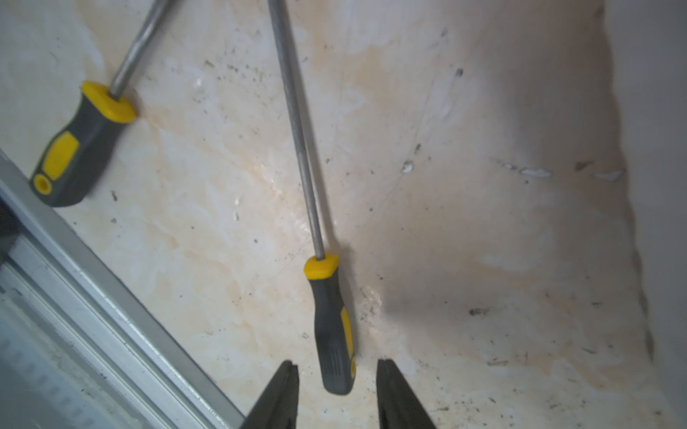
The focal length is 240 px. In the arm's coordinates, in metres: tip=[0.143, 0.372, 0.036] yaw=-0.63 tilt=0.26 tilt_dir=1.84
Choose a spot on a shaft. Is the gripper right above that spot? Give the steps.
Shaft: pixel (284, 49)
Spot straight below the gripper: (344, 344)
Offset right in the picture ~ -0.025 m
Offset up in the picture ~ 0.106 m
Picture right, in the arm's axes = (cos(yaw), sin(yaw)) = (cos(-0.63), sin(-0.63)) = (0.808, -0.589)
Picture up, in the arm's axes = (-sin(yaw), cos(yaw)) = (0.589, 0.808)
Move = offset right * picture right + offset up * picture up = -0.025 * (0.808, -0.589) + 0.106 * (0.589, 0.808) = (0.042, 0.100) m
New position = tip + move = (0.143, 0.372) + (0.042, 0.100) = (0.185, 0.472) m
Distance to move = sqrt(0.042**2 + 0.100**2) = 0.108 m
Lined up (within 0.02 m)? 0.108 >= 0.02, so no
